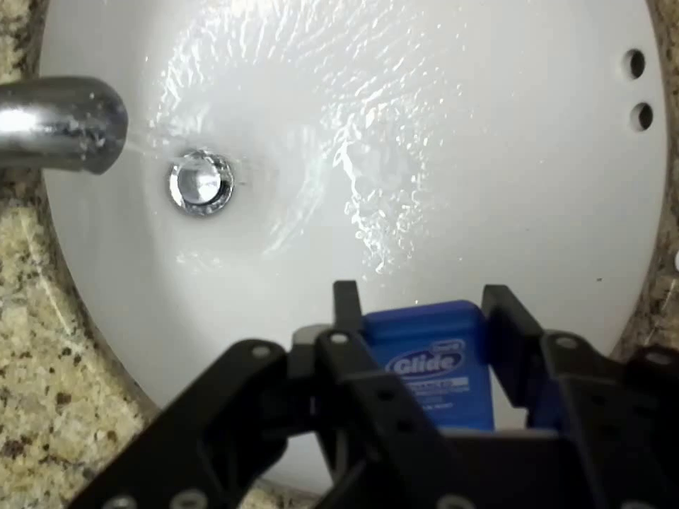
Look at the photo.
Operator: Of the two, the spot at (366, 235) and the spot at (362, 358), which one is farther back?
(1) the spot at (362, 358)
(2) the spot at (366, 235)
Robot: 2
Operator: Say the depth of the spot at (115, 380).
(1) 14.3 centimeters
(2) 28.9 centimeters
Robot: 2
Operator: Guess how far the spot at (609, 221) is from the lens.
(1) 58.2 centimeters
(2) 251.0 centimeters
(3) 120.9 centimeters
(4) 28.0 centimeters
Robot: 4
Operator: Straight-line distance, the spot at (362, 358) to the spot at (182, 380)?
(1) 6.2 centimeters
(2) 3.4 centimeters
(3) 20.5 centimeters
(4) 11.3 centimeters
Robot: 3
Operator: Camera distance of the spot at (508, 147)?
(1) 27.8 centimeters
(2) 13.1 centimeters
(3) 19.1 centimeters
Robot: 1
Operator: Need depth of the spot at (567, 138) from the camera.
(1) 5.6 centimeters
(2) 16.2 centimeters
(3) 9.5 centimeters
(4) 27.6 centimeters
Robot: 4
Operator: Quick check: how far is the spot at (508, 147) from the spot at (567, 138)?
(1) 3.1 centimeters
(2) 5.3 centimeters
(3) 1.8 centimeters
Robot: 1
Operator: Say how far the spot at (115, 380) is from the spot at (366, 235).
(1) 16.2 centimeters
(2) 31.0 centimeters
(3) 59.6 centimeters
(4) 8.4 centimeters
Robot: 1
